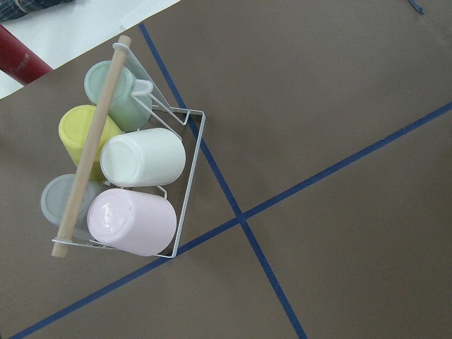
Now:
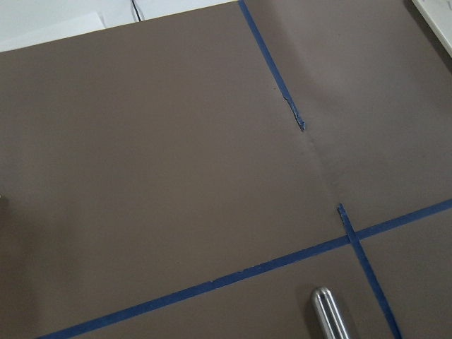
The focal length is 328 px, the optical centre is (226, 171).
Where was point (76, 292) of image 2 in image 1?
[285, 166]
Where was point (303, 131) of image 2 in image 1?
[422, 15]
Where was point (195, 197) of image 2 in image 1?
[350, 85]
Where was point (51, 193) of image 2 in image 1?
[240, 106]
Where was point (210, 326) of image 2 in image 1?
[390, 168]
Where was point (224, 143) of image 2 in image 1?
[359, 40]
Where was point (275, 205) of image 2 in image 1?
[415, 77]
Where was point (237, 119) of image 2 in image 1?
[364, 19]
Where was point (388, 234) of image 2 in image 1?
out of view
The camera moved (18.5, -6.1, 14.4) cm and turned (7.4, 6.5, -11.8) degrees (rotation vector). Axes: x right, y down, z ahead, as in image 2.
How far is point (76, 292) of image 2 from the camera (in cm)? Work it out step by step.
Match in image 1: (285, 166)
Lens distortion: small
Corrected for the turn = (285, 166) rotated by (-7.4, -6.5, 11.8) degrees = (243, 216)
Shift in x = 243 - 76 = 167 px
Pixels from centre = 243 - 226 = 17 px
Depth = (focal length × move right - pixels from centre × move ahead) / shift = (328 × 18.5 - 17 × 14.4) / 167 = (6068 - 244.8) / 167 = 5823.2 / 167 = 34.9 cm
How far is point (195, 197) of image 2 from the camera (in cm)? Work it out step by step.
Match in image 1: (350, 85)
Lens distortion: small
Corrected for the turn = (350, 85) rotated by (-7.4, -6.5, 11.8) degrees = (317, 153)
Shift in x = 317 - 195 = 122 px
Pixels from centre = 317 - 226 = 91 px
Depth = (focal length × move right - pixels from centre × move ahead) / shift = (328 × 18.5 - 91 × 14.4) / 122 = (6068 - 1310.4) / 122 = 4757.6 / 122 = 39.0 cm
